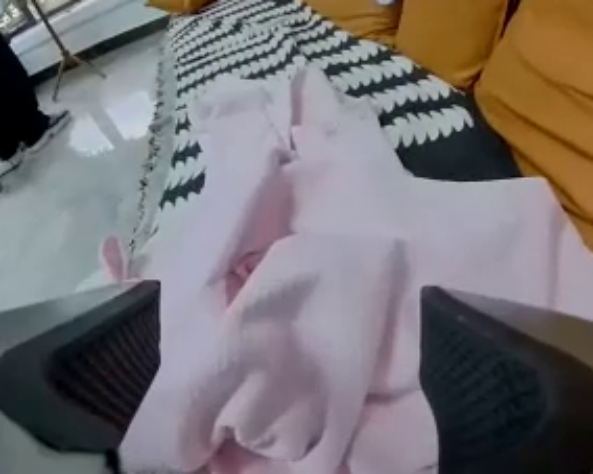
distance from the spot at pixel <191, 166> to the spot at pixel <170, 99> in inches?
8.2 inches
The spot at pixel <203, 84> nearer to the lens than the pink garment at <324, 303>? Return a boolean.
false
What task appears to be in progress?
The task appears to involve handling a pink garment, possibly to fold or pick it up.
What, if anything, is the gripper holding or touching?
The gripper's jaws are open and do not appear to be holding anything, although it is unclear whether they are touching the pink fabric.
For my depth test, please say which of the spot at pixel <191, 166> and the spot at pixel <285, 151> is the farther object.
the spot at pixel <191, 166>
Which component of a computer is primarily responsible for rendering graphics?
The graphics processing unit (GPU)
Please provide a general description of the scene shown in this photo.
A pale pink garment lies loosely spread over a black and white patterned cover with a fringed edge, on what appears to be a sofa. Mustard-coloured cushions are placed along the upper right, and a shiny, light-coloured floor is visible on the left. Two dark gripper jaws extend into the lower part of the view, and part of a person in dark clothing appears at the left edge.
